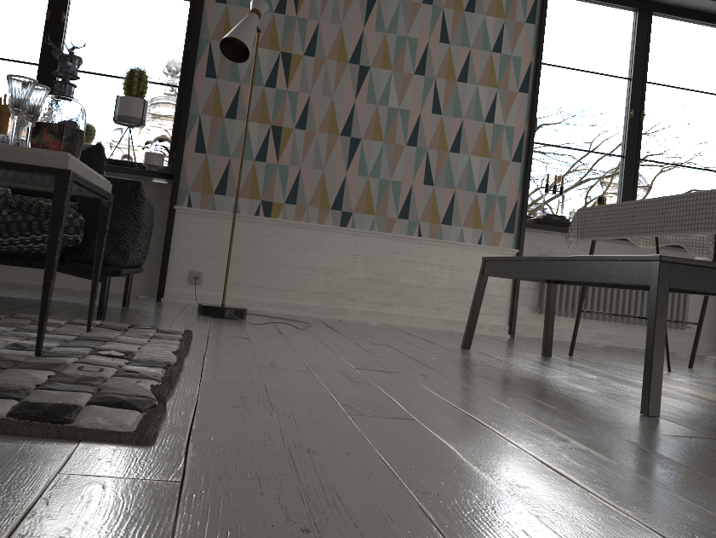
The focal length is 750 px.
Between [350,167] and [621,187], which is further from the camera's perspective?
[621,187]

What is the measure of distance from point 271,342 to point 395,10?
9.46 ft

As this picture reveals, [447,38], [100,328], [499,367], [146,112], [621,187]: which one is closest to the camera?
[100,328]

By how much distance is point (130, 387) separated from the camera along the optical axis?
151 centimetres

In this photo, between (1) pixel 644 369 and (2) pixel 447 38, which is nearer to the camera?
(1) pixel 644 369

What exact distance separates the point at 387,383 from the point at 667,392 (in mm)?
1220

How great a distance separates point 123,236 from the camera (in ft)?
10.2

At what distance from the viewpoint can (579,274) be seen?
8.75ft

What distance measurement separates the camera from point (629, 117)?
548 cm

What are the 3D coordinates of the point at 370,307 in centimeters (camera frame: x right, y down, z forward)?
(8, 25, 495)

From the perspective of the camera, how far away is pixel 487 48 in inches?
200

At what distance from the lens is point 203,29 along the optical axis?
474cm

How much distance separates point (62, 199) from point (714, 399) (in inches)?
90.6

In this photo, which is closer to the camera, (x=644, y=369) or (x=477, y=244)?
(x=644, y=369)

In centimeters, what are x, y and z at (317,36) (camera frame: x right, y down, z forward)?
(-27, -153, 487)

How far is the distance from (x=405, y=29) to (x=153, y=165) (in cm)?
189

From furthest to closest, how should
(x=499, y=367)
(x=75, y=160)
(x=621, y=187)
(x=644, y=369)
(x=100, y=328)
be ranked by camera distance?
(x=621, y=187)
(x=499, y=367)
(x=100, y=328)
(x=644, y=369)
(x=75, y=160)

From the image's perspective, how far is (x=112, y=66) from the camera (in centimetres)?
3424

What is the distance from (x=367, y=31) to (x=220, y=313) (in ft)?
7.31

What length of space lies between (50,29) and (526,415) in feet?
13.8

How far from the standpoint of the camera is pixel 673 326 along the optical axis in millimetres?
5555

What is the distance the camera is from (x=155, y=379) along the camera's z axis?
163 centimetres

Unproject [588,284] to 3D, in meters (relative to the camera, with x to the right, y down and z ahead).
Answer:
(1.04, 0.07, 3.37)
